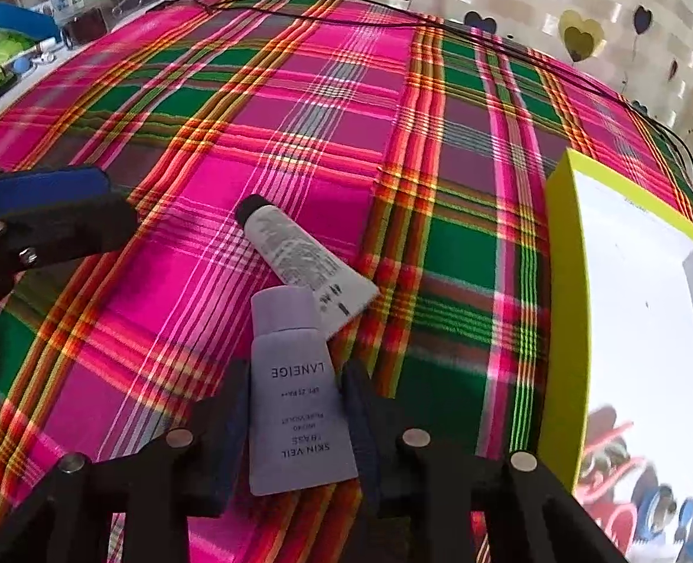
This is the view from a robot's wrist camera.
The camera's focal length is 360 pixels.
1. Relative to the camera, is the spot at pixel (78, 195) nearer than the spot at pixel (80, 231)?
no
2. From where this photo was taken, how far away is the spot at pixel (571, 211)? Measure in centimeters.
15.6 cm
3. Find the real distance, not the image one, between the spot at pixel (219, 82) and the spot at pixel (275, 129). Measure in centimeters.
8.4 cm
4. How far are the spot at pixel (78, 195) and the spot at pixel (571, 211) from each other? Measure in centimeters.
22.2 cm
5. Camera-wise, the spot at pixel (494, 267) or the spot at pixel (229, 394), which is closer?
the spot at pixel (229, 394)
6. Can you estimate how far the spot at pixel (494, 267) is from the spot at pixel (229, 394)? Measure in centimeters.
13.4 cm
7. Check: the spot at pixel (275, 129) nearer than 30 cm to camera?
yes
